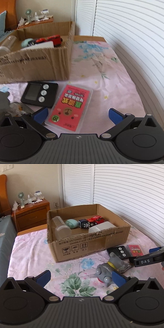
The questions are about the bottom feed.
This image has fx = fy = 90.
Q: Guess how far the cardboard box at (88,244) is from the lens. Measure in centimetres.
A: 25.2 centimetres
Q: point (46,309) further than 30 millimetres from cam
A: Yes
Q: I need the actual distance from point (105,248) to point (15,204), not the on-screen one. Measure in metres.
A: 1.199 metres
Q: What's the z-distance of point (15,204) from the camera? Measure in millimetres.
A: 877 millimetres
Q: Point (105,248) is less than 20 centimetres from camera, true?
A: No
